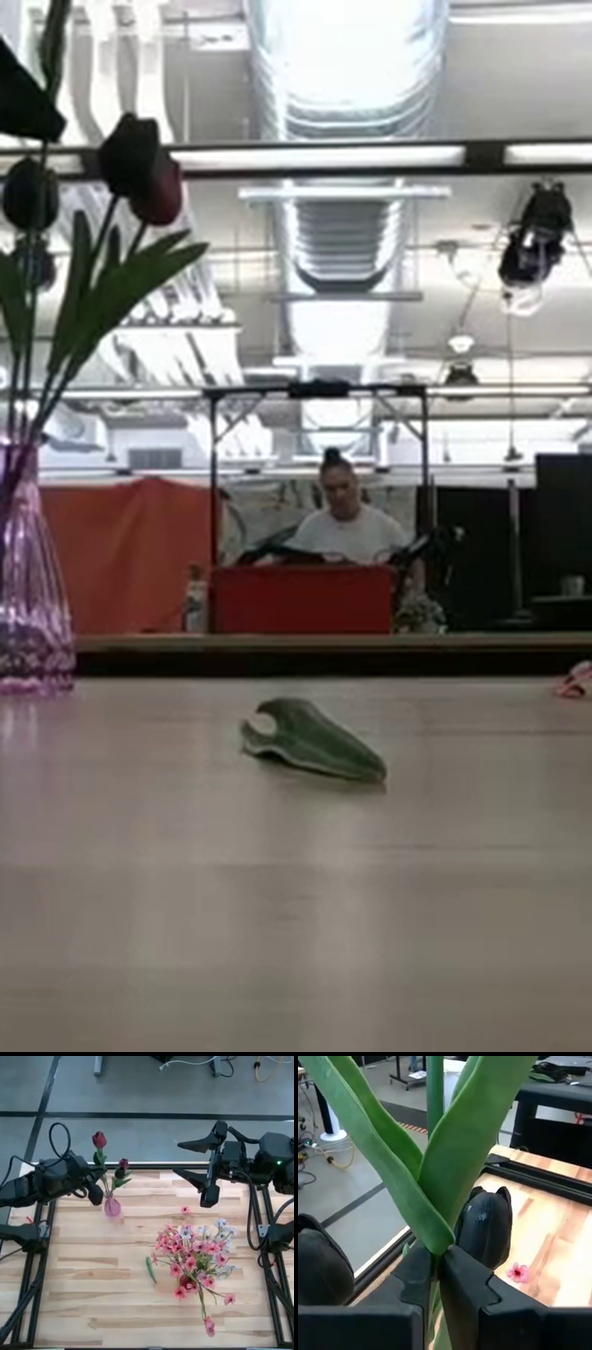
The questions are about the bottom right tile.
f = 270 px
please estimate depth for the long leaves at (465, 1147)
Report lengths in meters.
0.096 m
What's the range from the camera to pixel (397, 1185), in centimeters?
9.2 cm
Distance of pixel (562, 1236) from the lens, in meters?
0.582 m
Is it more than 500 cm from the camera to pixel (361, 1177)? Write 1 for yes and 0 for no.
0
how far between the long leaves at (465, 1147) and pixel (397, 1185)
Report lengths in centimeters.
2.8 cm
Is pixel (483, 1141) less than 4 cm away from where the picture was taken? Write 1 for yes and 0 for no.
0
